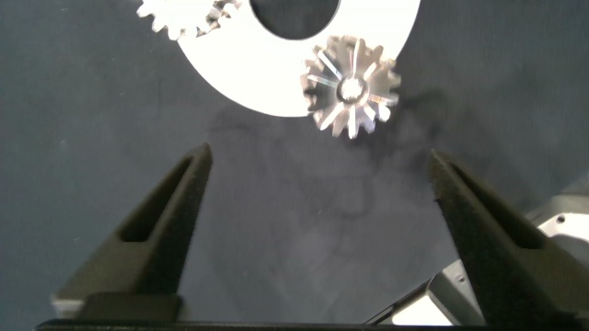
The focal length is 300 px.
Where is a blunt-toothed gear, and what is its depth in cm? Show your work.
Pixel: (348, 79)
Opposite edges: (308, 98), (392, 71)
Size in the image = √((392 - 308)² + (98 - 71)²) = 88 px
True size ≈ 4.6 cm
Depth = focal length · true size / size in the image = 300 · 4.6 / 88 = 15.7 cm
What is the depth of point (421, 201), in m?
0.24
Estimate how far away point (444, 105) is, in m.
0.20
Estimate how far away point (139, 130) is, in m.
0.19
